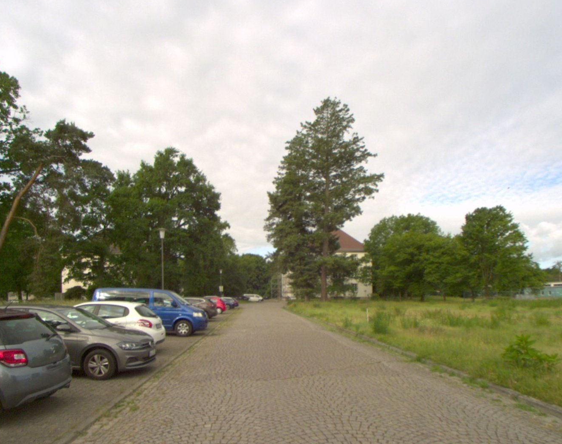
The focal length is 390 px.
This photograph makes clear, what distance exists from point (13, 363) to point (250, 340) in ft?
32.0

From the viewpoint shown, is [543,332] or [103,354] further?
[543,332]

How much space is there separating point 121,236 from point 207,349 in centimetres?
4755

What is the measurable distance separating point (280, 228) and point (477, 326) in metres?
41.8

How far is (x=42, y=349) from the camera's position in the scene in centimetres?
500

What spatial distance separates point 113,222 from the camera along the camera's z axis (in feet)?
174

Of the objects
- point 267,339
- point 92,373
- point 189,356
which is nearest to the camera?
point 92,373

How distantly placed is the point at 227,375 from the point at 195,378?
67 centimetres

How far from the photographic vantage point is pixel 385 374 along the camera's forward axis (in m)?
8.08

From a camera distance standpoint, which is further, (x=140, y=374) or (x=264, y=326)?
(x=264, y=326)

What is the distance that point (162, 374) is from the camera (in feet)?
26.5

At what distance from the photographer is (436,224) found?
80.4 m

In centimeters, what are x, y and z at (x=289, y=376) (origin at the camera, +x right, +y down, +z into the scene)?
(17, 316, 757)

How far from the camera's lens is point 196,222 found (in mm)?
63369

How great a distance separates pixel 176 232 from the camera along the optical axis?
61.1m

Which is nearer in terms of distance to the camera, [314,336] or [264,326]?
[314,336]

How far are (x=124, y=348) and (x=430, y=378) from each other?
6.31 m

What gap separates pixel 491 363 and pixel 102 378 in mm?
7735

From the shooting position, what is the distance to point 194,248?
62.4 m

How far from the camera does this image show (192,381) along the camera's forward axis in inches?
285

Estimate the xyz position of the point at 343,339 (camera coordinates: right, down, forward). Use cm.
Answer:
(237, 452, 1459)

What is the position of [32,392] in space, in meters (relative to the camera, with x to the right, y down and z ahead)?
(-3.25, 2.18, 4.54)

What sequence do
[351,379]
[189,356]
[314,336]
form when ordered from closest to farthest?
[351,379]
[189,356]
[314,336]
